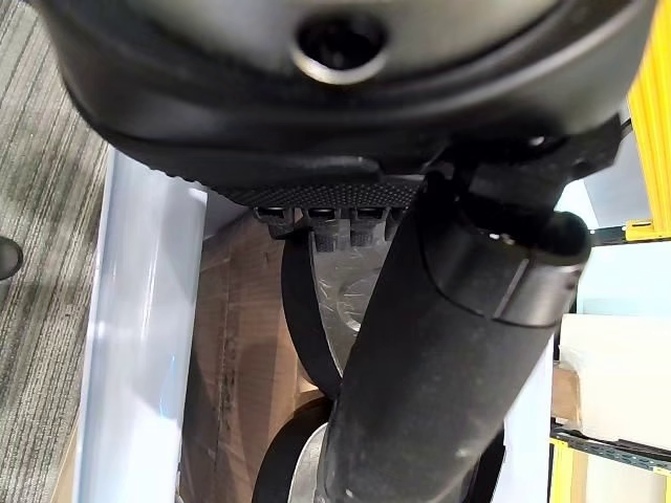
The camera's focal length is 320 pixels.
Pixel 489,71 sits 42 millimetres from the camera.
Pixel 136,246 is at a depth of 139 millimetres.
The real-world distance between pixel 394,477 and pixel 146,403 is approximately 116 millimetres.
